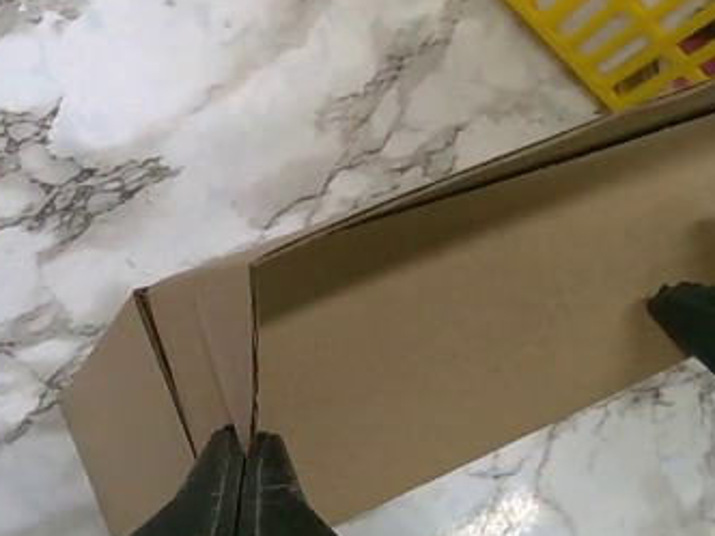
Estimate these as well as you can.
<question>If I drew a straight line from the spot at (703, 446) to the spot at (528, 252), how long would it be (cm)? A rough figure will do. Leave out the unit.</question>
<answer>30</answer>
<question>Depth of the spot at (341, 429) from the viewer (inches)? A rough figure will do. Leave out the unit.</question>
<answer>7</answer>
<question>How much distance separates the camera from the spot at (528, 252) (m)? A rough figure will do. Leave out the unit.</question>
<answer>0.21</answer>
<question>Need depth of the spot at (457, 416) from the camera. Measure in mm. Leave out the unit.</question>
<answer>191</answer>
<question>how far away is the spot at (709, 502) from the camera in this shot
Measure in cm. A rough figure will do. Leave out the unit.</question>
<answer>44</answer>
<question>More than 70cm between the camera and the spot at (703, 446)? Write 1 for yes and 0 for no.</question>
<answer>0</answer>
